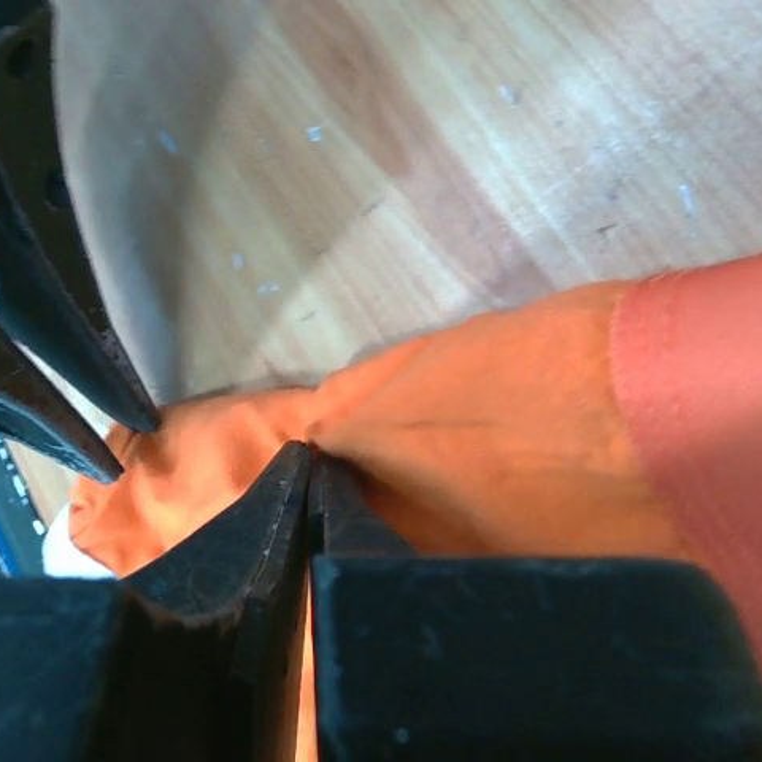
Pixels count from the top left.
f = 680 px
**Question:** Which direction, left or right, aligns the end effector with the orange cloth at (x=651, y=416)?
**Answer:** Right

